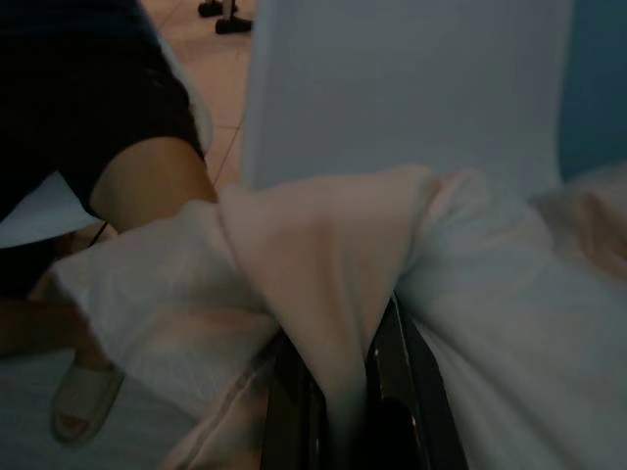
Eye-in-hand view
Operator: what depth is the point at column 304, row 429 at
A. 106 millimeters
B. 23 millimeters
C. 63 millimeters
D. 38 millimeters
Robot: C
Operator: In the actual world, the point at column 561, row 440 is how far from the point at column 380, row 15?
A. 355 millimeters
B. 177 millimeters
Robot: A
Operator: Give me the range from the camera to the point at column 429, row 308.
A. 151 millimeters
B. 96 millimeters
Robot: B
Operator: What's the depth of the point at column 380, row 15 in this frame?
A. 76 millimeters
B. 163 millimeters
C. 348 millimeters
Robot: C
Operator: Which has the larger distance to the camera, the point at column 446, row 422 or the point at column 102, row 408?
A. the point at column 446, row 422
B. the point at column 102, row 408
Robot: B
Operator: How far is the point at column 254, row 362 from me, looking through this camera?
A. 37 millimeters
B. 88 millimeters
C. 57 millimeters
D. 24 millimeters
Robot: B
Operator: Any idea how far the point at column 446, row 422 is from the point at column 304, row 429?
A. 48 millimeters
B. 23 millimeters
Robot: B
